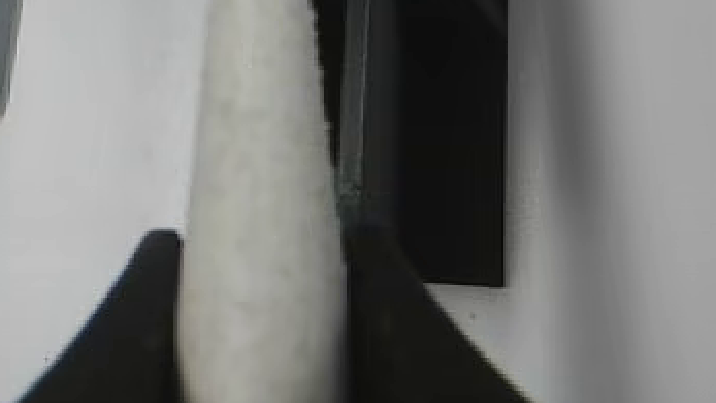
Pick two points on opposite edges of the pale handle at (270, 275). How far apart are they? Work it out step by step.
Actual span: about 1.6 cm
Endpoints: (182, 275), (343, 275)
Span in the image = 343 - 182 = 161 px
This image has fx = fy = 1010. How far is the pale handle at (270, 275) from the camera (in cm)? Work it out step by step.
Depth = focal length * actual span / span in the image = 1010 * 1.6 / 161 = 10.0 cm
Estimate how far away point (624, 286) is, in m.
0.30
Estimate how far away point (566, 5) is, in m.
0.32
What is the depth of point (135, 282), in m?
0.10
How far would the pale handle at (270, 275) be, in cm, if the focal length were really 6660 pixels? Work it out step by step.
Depth = focal length * actual span / span in the image = 6660 * 1.6 / 161 = 66.2 cm
